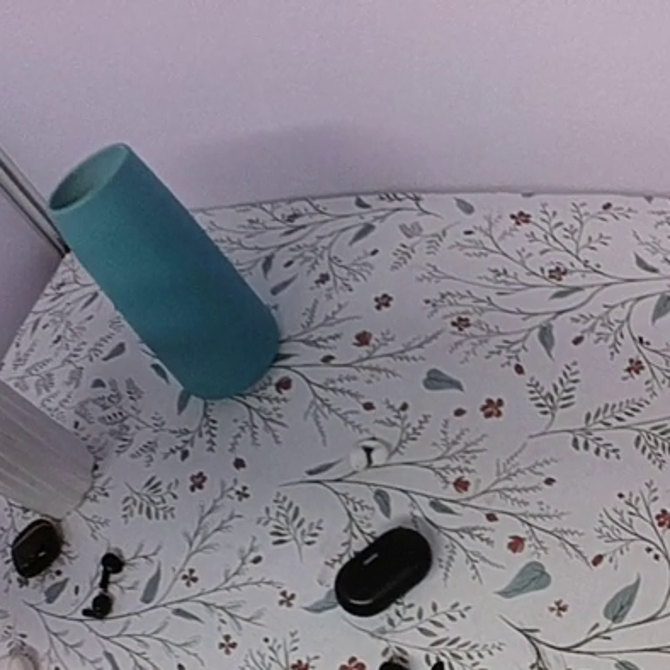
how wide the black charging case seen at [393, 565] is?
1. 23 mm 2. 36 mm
2
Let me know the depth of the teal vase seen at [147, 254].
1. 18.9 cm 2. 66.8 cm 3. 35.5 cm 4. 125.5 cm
3
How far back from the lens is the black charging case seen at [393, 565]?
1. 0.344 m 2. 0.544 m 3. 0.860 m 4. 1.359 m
1
